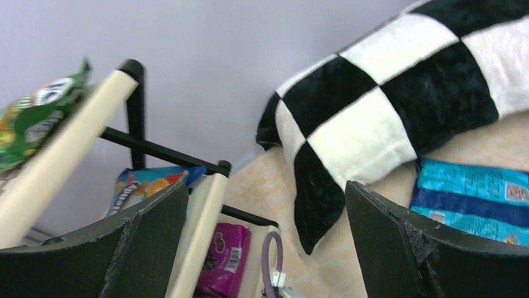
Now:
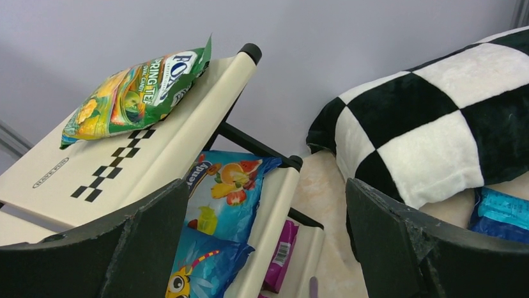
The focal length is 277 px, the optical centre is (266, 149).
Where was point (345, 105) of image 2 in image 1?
[280, 99]
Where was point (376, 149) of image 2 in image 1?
[306, 139]
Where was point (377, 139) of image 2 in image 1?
[307, 129]
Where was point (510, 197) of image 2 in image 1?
[445, 163]
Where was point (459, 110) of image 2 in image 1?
[378, 87]
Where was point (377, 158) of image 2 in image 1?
[308, 148]
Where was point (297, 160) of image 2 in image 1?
[224, 165]
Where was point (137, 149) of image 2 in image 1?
[2, 191]
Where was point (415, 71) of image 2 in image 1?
[341, 53]
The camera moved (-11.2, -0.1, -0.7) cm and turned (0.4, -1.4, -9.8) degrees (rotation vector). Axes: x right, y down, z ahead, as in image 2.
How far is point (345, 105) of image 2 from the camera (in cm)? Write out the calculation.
In image 1: (280, 99)
Lens distortion: small
Without the rotation = (280, 99) rotated by (-0.4, 1.4, 9.8) degrees = (295, 105)
Disparity in x = 295 - 345 = -50 px
Pixels from centre = 295 - 266 = 29 px
Depth = (focal length × move right - pixels from centre × move ahead) / disparity = (277 × (-11.2) - 29 × (-0.7)) / (-50) = (-3102.4 - (-20.3)) / (-50) = -3082.1 / (-50) = 61.6 cm
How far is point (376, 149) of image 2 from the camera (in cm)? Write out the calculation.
In image 1: (306, 139)
Lens distortion: small
Without the rotation = (306, 139) rotated by (-0.4, 1.4, 9.8) degrees = (314, 148)
Disparity in x = 314 - 376 = -62 px
Pixels from centre = 314 - 266 = 48 px
Depth = (focal length × move right - pixels from centre × move ahead) / disparity = (277 × (-11.2) - 48 × (-0.7)) / (-62) = (-3102.4 - (-33.6)) / (-62) = -3068.8 / (-62) = 49.5 cm
